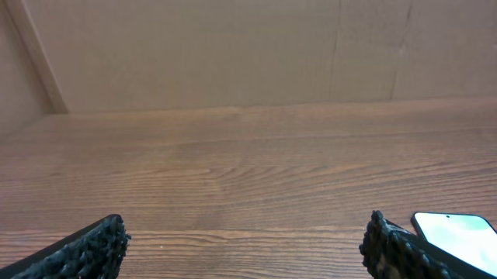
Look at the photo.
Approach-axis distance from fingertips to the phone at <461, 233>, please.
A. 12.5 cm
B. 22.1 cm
A. 12.5 cm
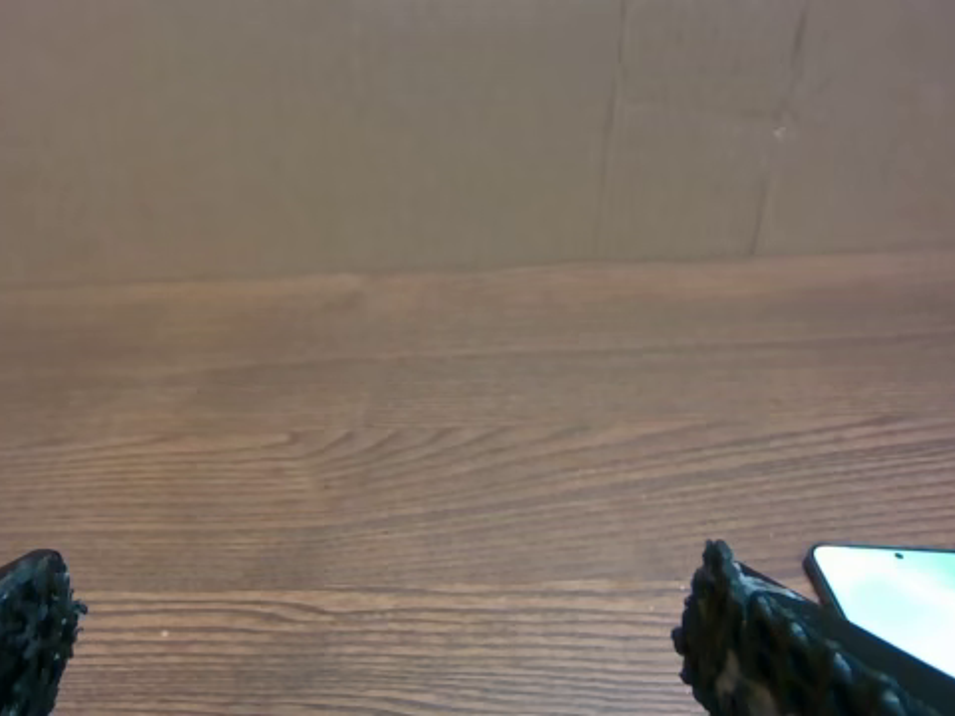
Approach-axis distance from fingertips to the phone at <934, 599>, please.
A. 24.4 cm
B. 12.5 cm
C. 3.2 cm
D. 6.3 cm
B. 12.5 cm
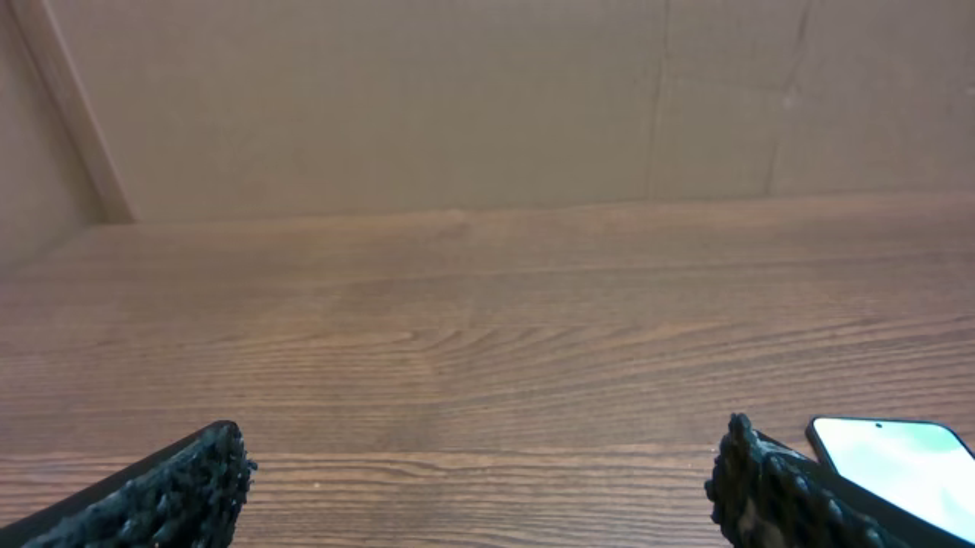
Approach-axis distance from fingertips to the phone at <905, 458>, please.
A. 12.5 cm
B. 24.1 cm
A. 12.5 cm
